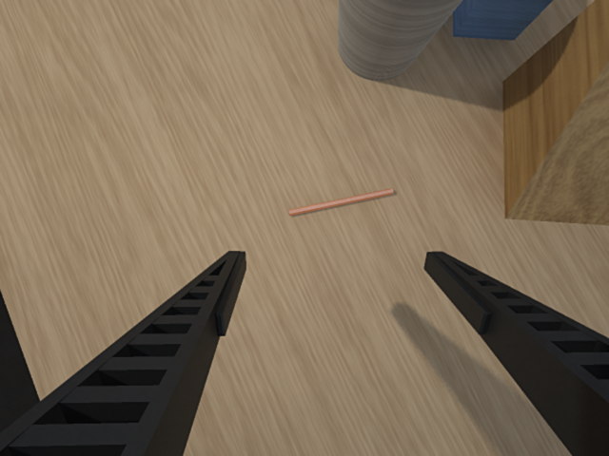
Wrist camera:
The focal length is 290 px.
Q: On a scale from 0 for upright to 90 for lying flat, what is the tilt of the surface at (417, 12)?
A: 7 degrees.
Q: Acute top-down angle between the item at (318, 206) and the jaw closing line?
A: 12 degrees.
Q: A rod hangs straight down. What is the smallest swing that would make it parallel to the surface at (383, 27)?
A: 7 degrees.
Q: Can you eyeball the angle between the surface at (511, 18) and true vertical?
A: 0 degrees.
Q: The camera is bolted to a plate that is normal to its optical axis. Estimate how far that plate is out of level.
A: 7 degrees.
